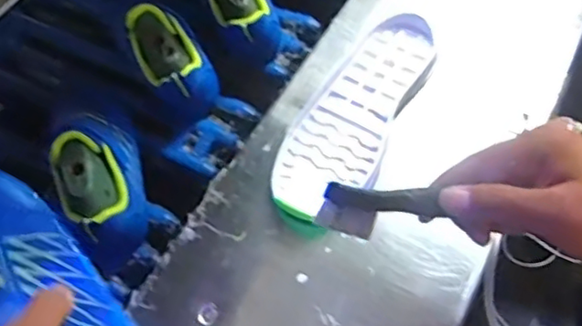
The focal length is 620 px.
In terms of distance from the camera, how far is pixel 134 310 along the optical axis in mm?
511

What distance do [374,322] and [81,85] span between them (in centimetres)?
41.8

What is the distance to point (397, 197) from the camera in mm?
348

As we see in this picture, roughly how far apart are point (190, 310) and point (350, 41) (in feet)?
1.032

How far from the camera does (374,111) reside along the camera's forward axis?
0.577m

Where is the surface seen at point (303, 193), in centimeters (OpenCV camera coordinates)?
(1.1, 2.6, 53.9)

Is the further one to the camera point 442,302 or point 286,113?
point 286,113

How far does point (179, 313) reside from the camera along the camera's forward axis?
50.6 cm

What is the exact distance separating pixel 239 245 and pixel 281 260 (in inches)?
1.54

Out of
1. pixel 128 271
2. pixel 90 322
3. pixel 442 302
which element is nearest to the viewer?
pixel 90 322

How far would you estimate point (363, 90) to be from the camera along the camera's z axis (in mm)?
590

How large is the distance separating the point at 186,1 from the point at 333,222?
52.4 centimetres

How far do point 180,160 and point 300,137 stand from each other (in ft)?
0.432

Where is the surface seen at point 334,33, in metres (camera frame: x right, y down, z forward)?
(0.046, -0.136, 0.648)

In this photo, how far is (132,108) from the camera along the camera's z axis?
0.661 metres

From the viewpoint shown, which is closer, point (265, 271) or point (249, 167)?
point (265, 271)

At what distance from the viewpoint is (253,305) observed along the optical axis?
0.502m

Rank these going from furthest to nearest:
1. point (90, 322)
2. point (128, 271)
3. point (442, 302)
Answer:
point (128, 271)
point (442, 302)
point (90, 322)

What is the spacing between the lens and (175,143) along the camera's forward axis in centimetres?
63.5

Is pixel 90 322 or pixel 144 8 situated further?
pixel 144 8

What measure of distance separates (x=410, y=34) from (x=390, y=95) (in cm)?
8.1

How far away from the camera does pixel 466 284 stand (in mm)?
487

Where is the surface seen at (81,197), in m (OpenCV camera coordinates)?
(-0.169, 0.028, 0.518)
